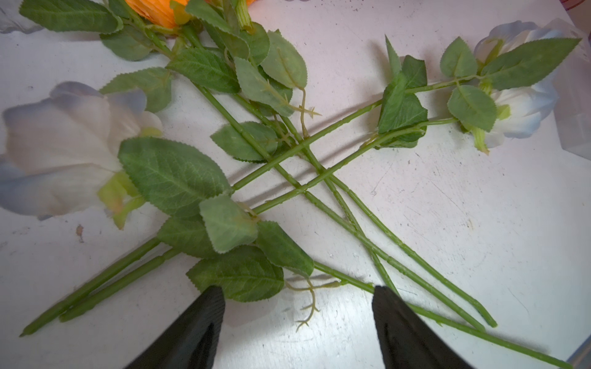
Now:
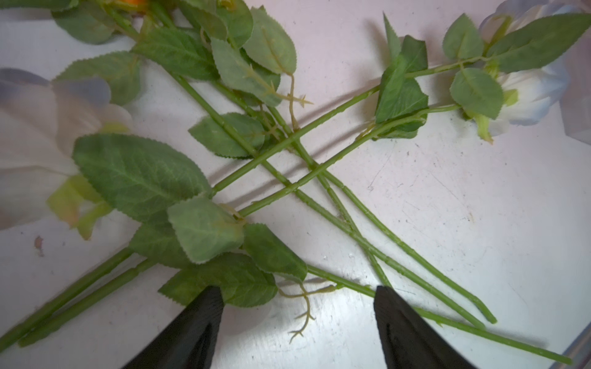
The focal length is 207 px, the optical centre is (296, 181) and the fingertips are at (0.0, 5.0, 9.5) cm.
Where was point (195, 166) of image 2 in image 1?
[218, 167]
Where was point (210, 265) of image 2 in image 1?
[228, 256]
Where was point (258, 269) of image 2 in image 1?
[269, 262]
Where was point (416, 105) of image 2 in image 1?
[415, 118]
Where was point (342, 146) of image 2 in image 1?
[347, 154]
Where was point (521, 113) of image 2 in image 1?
[514, 127]
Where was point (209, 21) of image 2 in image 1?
[233, 43]
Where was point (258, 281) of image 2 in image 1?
[267, 275]
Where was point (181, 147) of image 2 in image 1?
[205, 151]
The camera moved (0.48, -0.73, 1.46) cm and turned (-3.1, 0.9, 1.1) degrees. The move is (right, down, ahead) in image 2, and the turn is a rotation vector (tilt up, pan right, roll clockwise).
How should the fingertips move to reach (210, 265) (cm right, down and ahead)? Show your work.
Same point in image 1: (228, 256)
Lens distortion: small
Without the rotation = (228, 256) rotated by (3.1, -0.9, -1.1) degrees = (227, 245)
Parallax in y = 245 - 265 = -20 px
Pixels from centre = 245 - 181 = 64 px
Depth = (focal length · move down - pixels from centre · move ahead) / parallax = (207 · (-0.73) - 64 · 1.46) / (-20) = (-151.11 - 93.44) / (-20) = -244.55 / (-20) = 12.2 cm
Right of the camera ≈ -5.1 cm
Down from the camera ≈ 4.7 cm
From the fingertips = (right, down, depth) - fingertips = (-5.1, 4.7, 12.2) - (0.0, 5.0, 9.5) = (-5.1, -0.3, 2.7) cm
Between the fingers? no
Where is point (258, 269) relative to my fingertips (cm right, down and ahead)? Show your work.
Same point in image 1: (269, 262)
Lens distortion: small
Without the rotation = (269, 262) rotated by (3.1, -0.9, -1.1) degrees = (268, 250)
Parallax in y = 250 - 269 = -19 px
Pixels from centre = 250 - 181 = 69 px
Depth = (focal length · move down - pixels from centre · move ahead) / parallax = (207 · (-0.73) - 69 · 1.46) / (-19) = (-151.11 - 100.74) / (-19) = -251.85 / (-19) = 13.3 cm
Right of the camera ≈ -2.5 cm
Down from the camera ≈ 5.3 cm
From the fingertips = (right, down, depth) - fingertips = (-2.5, 5.3, 13.3) - (0.0, 5.0, 9.5) = (-2.5, 0.3, 3.8) cm
Between the fingers? no
